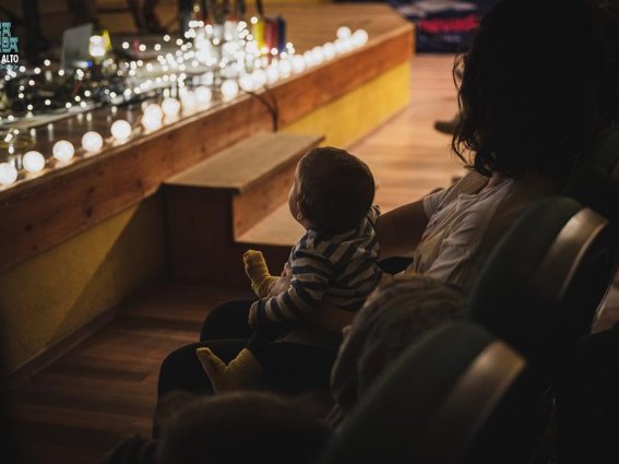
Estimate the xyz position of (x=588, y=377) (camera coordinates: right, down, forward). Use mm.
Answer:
(481, 250, 1681)

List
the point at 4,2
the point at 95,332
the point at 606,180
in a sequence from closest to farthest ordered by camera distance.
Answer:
the point at 606,180 → the point at 95,332 → the point at 4,2

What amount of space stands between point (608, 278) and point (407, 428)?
968 mm

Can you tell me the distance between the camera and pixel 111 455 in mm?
1165

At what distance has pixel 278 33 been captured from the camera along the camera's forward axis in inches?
203

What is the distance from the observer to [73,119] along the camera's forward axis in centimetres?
363

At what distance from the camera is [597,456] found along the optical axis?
5.56 feet

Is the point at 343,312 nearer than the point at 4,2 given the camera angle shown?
Yes

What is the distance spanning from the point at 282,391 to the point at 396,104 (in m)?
5.49

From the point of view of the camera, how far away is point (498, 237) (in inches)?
54.1

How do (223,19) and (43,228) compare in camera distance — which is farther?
(223,19)

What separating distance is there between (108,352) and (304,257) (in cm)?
134

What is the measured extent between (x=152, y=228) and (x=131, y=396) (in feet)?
3.03

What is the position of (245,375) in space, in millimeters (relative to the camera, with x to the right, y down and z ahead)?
(-106, 235, 1606)

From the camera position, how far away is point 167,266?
11.6 ft

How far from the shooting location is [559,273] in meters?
0.90

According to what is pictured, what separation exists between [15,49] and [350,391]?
7.78ft

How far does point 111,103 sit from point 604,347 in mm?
2629

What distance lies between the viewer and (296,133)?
4.52 metres

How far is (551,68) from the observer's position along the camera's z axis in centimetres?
138

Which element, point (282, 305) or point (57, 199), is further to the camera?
point (57, 199)

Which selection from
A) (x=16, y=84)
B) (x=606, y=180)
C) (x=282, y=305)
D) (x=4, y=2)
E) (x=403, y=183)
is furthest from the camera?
(x=4, y=2)

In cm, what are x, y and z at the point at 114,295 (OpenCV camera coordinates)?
(-64, 21, 319)
